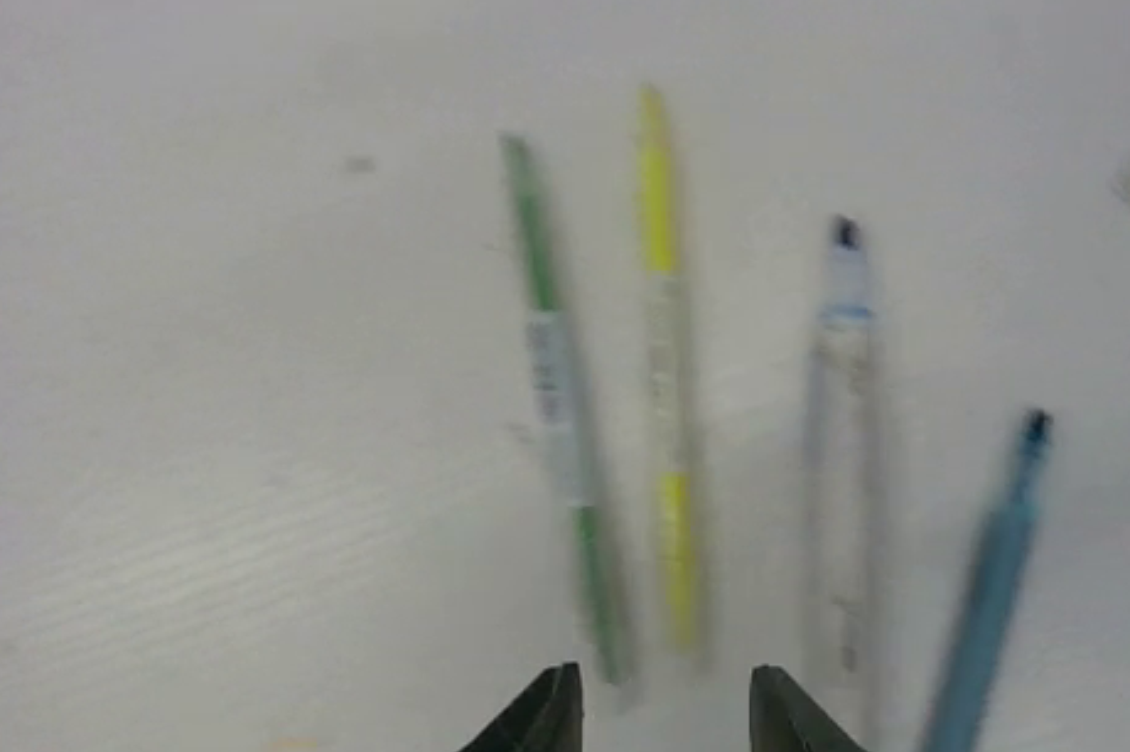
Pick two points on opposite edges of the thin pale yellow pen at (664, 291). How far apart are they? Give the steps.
Real size ≈ 14.0 cm
Edge pixels: (652, 86), (687, 650)
Size in the image = sqrt((687 - 652)^2 + (650 - 86)^2) = 565 px
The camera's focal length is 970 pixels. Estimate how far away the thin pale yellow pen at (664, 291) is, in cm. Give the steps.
Distance from the camera = focal length * real size / size in the image = 970 * 14.0 / 565 = 24.0 cm
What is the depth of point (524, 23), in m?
0.240
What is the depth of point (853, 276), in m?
0.233
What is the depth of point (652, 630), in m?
0.243
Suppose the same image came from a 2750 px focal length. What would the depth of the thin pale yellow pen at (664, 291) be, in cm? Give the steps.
Distance from the camera = focal length * real size / size in the image = 2750 * 14.0 / 565 = 68.1 cm
